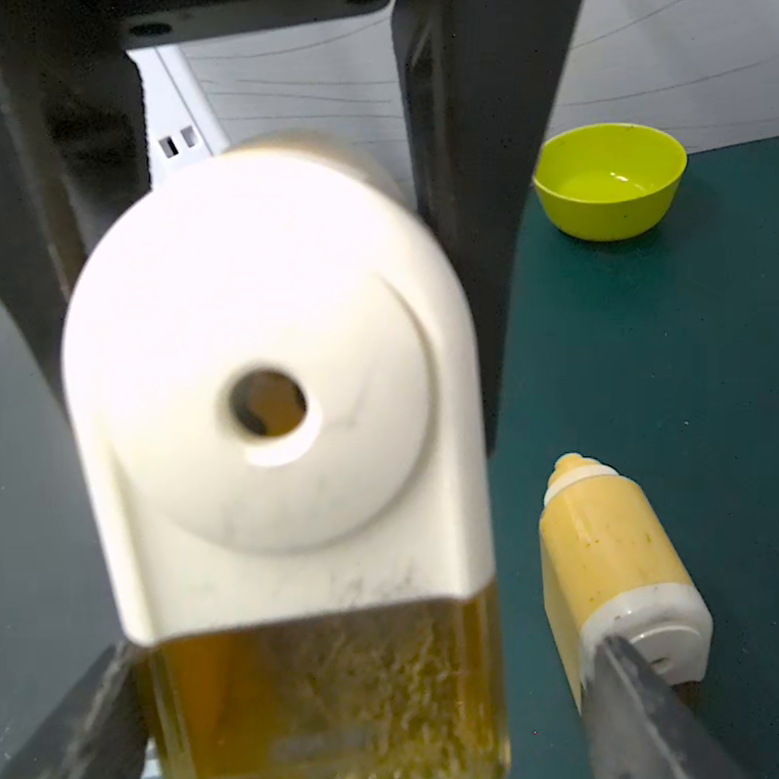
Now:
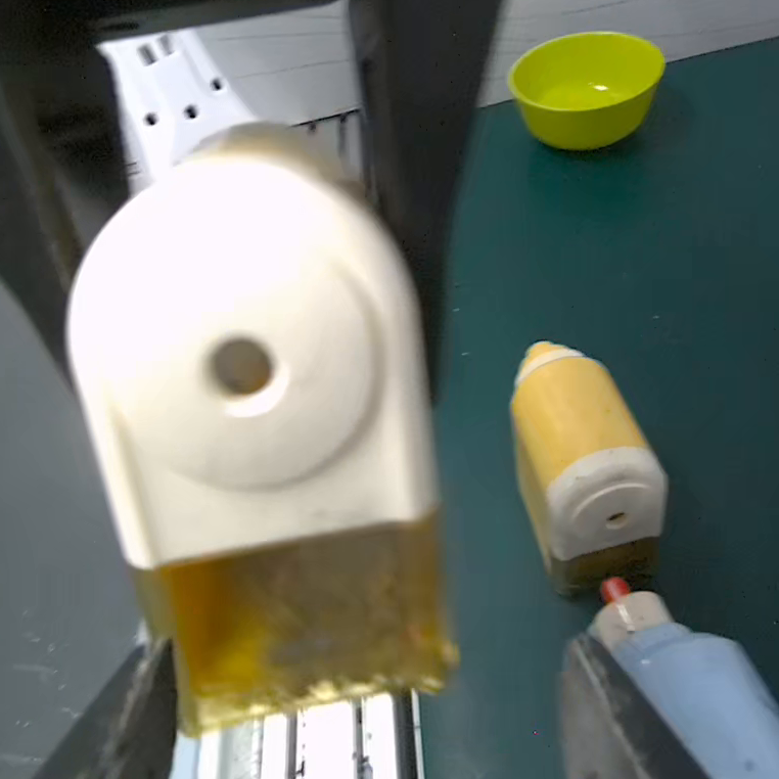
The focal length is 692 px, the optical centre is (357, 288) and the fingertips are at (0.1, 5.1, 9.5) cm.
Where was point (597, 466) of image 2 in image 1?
[639, 605]
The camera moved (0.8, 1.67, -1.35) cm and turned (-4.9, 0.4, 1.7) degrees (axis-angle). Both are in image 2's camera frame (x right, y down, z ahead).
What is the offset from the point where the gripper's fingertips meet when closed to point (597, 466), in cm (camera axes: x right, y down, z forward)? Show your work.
Match in image 1: (639, 605)
Lens distortion: small, but non-square pixels can throw off triangulation
Estimated depth ≈ 26.8 cm
Right of the camera ≈ 9.3 cm
Down from the camera ≈ 6.4 cm
From the fingertips = (right, down, depth) - fingertips = (9.3, 6.4, 26.8) - (0.1, 5.1, 9.5) = (9.2, 1.3, 17.3) cm
Between the fingers? no
